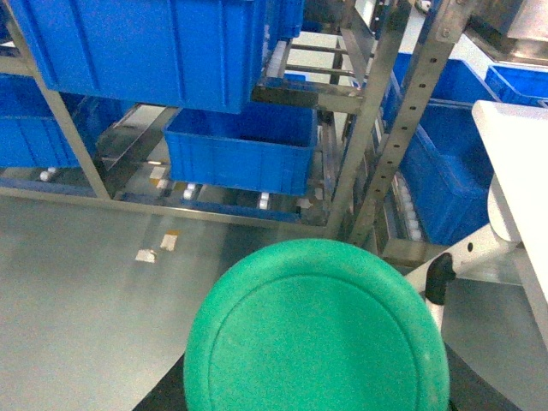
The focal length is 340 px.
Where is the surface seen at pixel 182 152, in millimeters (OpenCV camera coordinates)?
(-285, -171, 988)

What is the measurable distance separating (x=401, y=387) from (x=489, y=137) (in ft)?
1.86

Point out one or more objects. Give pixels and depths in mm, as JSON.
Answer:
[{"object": "green button", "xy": [317, 335], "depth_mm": 65}]

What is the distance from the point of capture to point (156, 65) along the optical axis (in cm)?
49.3

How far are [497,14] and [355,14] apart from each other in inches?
28.49

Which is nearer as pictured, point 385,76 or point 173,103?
point 173,103

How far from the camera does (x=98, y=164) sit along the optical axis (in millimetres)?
902

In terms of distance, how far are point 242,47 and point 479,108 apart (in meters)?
0.40

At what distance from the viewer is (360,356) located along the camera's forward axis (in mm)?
65

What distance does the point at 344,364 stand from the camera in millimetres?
64

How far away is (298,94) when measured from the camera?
66.9 cm

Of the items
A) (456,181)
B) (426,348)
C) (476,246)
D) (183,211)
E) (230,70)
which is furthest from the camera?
(183,211)

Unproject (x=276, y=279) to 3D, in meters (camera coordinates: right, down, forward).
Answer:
(-0.001, 0.013, 0.066)

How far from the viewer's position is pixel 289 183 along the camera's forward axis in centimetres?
102.4

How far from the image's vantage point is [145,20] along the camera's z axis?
17.91 inches

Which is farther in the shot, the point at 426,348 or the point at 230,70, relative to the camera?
the point at 230,70

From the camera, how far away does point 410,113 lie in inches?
28.53

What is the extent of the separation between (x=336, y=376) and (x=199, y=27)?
49.4 cm
